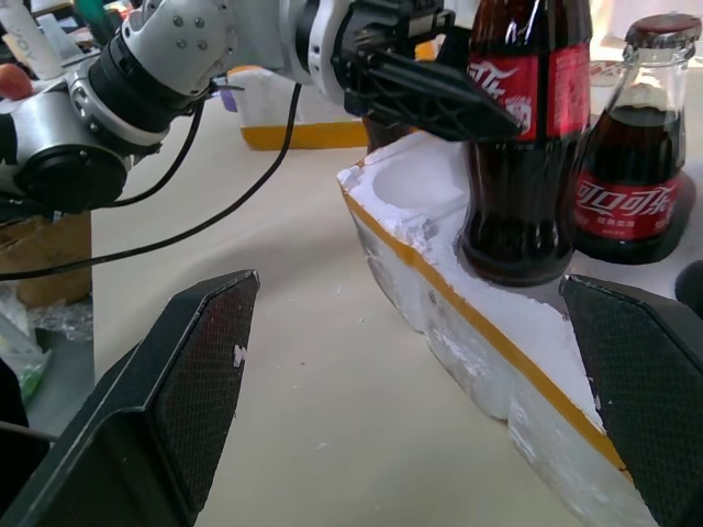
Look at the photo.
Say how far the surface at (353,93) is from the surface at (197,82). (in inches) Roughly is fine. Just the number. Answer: 5
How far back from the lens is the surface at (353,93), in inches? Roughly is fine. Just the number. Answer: 8
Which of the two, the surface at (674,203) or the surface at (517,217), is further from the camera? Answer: surface at (674,203)
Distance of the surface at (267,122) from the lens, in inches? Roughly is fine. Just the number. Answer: 21
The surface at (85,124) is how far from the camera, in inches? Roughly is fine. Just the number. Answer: 11
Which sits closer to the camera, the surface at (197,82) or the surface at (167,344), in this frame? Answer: surface at (167,344)
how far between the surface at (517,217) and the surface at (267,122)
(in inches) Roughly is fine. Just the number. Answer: 16
